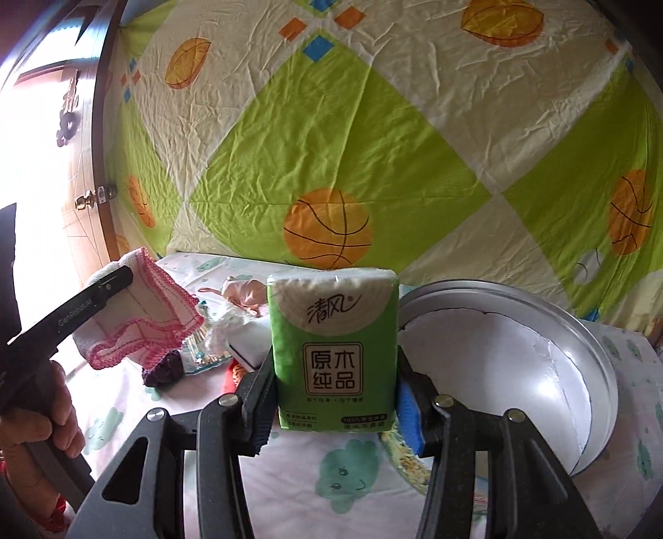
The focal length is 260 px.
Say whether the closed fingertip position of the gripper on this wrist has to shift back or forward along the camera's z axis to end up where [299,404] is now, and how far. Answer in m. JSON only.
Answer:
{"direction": "back", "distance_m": 0.036}

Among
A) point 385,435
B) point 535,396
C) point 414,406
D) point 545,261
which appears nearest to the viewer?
point 414,406

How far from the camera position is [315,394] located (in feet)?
0.30

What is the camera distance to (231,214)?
1.430 ft

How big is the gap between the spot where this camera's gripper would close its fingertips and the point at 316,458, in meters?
0.11

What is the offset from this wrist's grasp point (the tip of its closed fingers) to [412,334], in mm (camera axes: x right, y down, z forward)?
(91, 21, 155)

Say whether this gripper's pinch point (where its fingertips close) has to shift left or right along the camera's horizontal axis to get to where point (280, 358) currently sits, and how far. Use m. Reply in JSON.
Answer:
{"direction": "left", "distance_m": 0.022}

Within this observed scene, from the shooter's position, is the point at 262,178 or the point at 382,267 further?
the point at 382,267

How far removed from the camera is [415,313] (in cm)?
29.6

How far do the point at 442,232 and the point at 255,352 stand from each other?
304 mm

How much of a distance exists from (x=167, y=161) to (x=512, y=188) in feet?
2.14

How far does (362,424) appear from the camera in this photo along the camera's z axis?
9.3cm

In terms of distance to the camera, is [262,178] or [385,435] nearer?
[385,435]

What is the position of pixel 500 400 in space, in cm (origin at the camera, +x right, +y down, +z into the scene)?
(16.9, 11.7, 20.0)

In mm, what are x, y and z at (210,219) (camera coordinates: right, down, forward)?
(-250, -133, 459)

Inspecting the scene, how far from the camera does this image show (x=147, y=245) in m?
0.65

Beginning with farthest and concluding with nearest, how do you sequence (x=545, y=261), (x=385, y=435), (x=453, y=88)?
(x=545, y=261) > (x=453, y=88) > (x=385, y=435)

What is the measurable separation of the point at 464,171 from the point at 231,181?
37.6cm

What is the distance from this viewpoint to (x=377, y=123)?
0.29 meters

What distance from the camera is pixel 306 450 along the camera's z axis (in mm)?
176

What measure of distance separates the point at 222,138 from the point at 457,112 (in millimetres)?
375

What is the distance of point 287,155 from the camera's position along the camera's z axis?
1.132 ft

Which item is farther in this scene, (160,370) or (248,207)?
(248,207)

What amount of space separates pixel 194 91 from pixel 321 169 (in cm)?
32.5

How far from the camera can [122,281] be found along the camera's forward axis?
167 mm

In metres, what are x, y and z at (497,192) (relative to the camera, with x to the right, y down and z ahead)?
(0.227, -0.130, 0.285)
